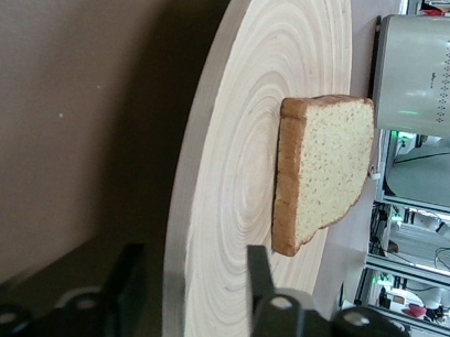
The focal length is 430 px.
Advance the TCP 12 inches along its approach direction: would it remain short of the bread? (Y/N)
N
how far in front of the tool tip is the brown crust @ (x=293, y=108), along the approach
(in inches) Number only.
4.5
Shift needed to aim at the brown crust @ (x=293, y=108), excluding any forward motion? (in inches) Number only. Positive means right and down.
2.2, -2.0
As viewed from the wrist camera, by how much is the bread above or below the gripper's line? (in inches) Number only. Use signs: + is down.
-1.2
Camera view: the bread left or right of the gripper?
right
